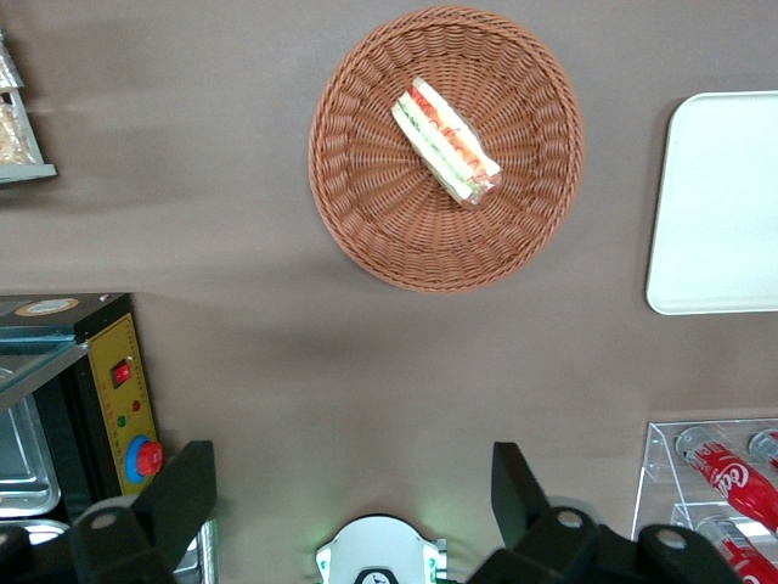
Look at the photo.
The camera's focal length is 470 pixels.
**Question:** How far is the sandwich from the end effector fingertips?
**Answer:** 36.7 centimetres

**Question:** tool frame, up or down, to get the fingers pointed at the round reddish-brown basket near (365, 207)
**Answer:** up

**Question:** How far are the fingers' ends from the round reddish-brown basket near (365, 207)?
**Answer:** 42.9 centimetres

